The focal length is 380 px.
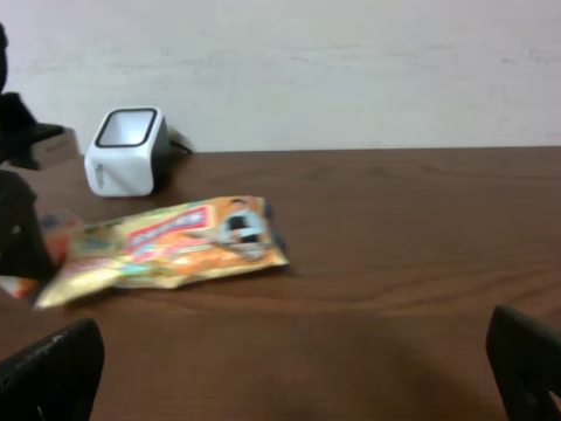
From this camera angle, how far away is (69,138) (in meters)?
0.309

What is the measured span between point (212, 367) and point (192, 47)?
435 mm

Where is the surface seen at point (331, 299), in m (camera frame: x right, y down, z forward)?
(0.044, 0.077, 0.327)

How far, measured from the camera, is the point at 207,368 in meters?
0.276

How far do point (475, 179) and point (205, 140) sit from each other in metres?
0.400

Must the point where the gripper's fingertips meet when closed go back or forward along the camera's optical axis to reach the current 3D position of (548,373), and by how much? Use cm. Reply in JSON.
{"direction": "back", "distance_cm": 2.2}

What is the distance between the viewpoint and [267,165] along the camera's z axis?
56.6 centimetres

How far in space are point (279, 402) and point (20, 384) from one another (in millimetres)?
211

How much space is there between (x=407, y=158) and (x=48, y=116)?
562mm

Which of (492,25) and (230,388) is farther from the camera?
(492,25)

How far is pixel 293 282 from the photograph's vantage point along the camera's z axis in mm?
347

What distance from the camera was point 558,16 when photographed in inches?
19.16

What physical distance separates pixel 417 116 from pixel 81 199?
49.4 centimetres

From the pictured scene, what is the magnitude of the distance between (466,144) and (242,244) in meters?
0.428

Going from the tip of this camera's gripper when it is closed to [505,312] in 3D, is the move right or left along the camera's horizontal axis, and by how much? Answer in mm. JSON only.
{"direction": "right", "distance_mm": 51}

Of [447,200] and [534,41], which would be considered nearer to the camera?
[447,200]

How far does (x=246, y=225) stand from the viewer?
36.0 cm

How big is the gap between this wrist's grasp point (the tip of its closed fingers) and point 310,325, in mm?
218

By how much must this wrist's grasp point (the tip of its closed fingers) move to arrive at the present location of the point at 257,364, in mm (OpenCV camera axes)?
(-18, 78, 182)

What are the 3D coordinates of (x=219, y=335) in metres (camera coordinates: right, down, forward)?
(-0.049, 0.099, 0.301)

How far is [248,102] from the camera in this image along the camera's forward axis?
22.45 inches

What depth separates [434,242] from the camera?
15.25 inches

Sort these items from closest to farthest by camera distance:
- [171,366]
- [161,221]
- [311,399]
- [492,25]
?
[311,399] < [171,366] < [161,221] < [492,25]

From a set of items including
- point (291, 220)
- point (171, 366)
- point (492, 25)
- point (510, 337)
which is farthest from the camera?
point (492, 25)

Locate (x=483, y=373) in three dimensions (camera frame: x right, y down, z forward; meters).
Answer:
(0.140, 0.113, 0.258)

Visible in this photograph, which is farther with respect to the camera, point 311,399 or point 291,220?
point 291,220

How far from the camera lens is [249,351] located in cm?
28.6
